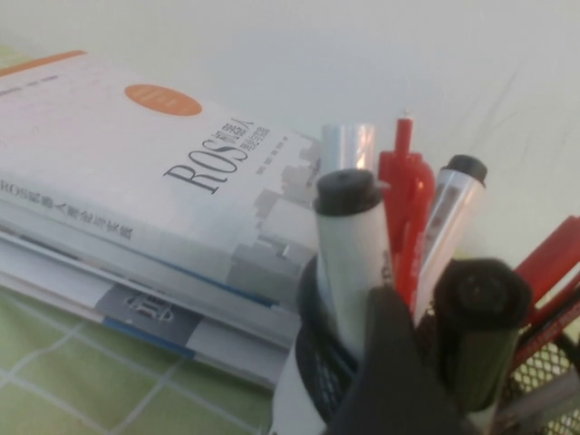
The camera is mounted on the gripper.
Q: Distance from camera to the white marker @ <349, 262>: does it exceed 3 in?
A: yes
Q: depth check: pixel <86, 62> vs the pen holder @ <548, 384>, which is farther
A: The farther one is pixel <86, 62>.
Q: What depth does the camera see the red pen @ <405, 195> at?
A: I'd say 5.8 in.
